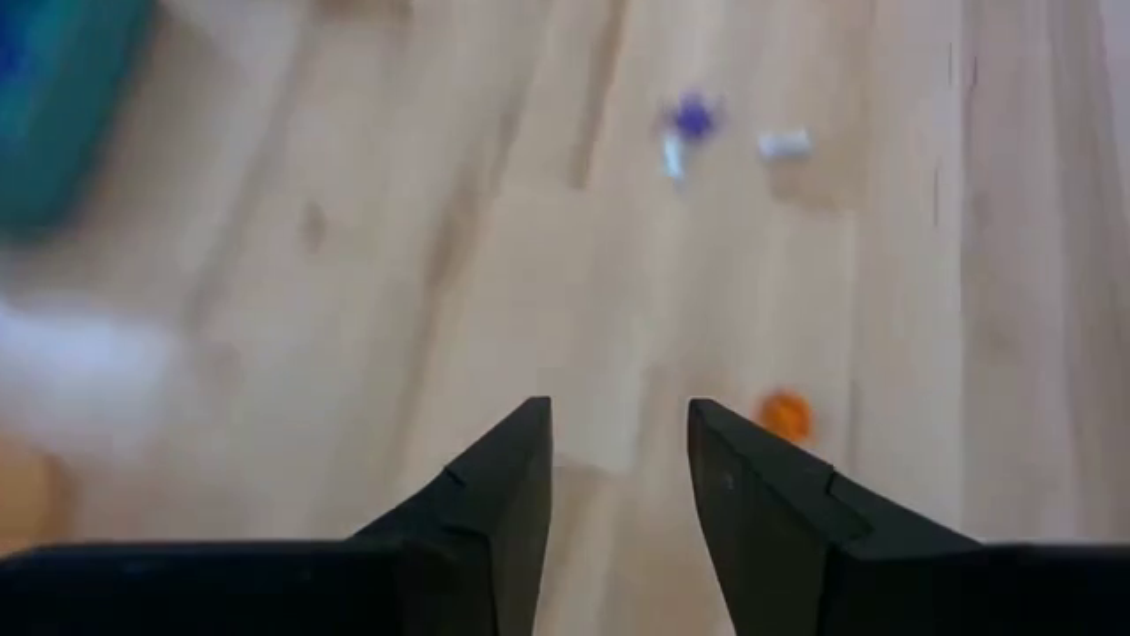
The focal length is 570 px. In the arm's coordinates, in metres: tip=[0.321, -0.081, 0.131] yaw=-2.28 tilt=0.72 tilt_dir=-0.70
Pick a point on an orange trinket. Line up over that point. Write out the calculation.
Orange trinket: pixel (786, 417)
Going straight down, the gripper lands at: (601, 487)
Error right in the image ≈ 0.077 m
Error up in the image ≈ 0.027 m
Image right, in the arm's axes = (cos(yaw), sin(yaw)) = (cos(-2.28), sin(-2.28)) = (-0.651, -0.759)
Image up, in the arm's axes = (-sin(yaw), cos(yaw)) = (0.759, -0.651)
Move = error right × image right + error up × image up = 0.077 × (-0.651, -0.759) + 0.027 × (0.759, -0.651) = (-0.030, -0.076) m
Target = tip + move = (0.321, -0.081) + (-0.030, -0.076) = (0.291, -0.157) m
Distance to move = √((-0.030)² + (-0.076)²) = 0.082 m
Already lined up (within 0.02 m)? 0.082 ≥ 0.02, so no
